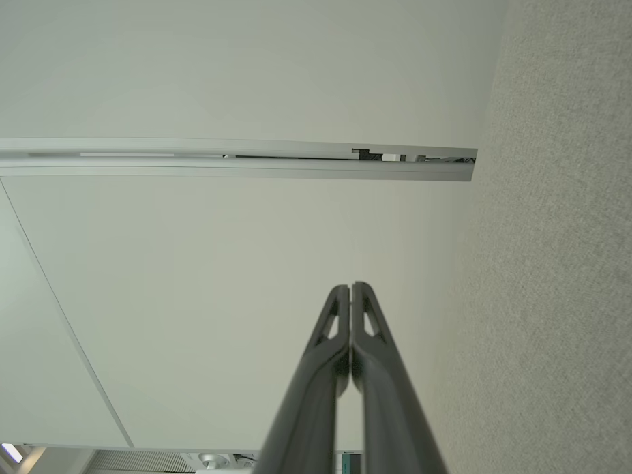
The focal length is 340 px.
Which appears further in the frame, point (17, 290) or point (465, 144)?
point (17, 290)

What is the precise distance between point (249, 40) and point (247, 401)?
902 millimetres

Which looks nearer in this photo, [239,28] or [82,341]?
[239,28]

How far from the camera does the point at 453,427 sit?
34.2 centimetres

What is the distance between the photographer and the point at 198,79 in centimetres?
65.9

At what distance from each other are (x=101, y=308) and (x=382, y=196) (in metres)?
0.75

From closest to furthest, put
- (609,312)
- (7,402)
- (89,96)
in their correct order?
(609,312), (89,96), (7,402)

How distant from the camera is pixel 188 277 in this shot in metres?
0.83

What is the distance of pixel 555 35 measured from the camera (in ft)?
0.70

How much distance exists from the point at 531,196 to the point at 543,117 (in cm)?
5.3

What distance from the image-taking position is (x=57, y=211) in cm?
79.2

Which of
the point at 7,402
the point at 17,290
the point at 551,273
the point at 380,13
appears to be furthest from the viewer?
the point at 7,402

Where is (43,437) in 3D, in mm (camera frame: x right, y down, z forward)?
(-899, 662, 1114)

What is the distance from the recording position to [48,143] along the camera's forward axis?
74.2 cm

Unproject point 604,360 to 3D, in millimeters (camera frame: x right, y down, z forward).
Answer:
(143, 61, 147)

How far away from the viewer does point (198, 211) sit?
762 millimetres

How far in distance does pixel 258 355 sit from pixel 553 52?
2.877 feet

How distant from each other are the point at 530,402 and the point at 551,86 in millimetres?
210

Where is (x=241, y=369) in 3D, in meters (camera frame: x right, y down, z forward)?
(-0.205, 0.369, 0.931)

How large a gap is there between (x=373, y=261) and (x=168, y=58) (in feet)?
1.83

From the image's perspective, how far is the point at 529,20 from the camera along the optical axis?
0.838ft

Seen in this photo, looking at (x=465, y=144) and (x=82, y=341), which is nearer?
(x=465, y=144)

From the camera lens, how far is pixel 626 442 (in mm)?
131
